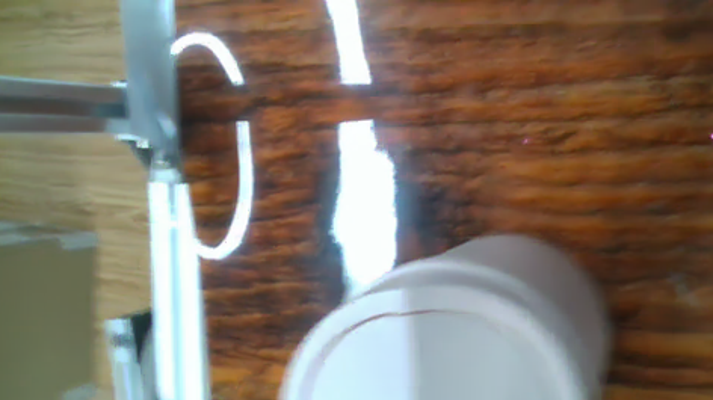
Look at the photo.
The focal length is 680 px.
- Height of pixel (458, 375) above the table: 161 mm
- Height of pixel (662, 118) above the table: 0 mm
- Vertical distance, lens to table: 417 mm
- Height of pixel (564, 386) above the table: 147 mm
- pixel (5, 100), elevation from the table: 129 mm
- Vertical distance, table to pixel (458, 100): 0 mm
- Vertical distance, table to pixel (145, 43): 32 mm
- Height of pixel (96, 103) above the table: 70 mm
